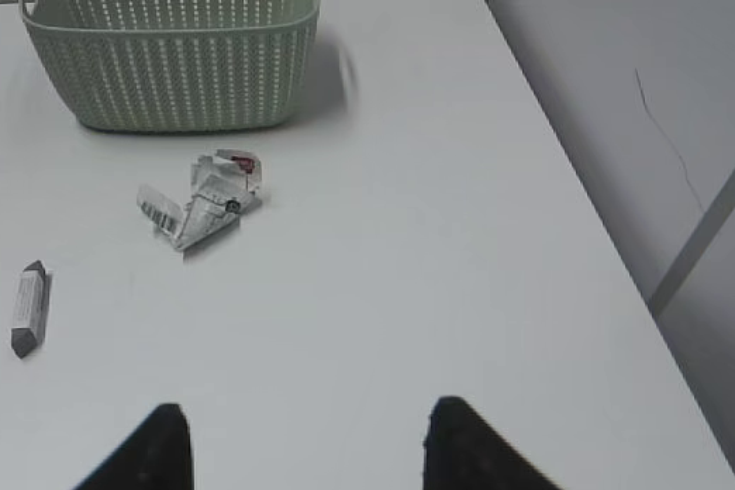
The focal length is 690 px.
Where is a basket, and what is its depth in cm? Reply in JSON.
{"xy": [168, 64], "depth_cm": 45.8}
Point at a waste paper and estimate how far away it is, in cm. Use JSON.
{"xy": [202, 199], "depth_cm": 44.7}
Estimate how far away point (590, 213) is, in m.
0.47
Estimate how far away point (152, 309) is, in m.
0.41
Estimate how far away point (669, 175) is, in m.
0.44
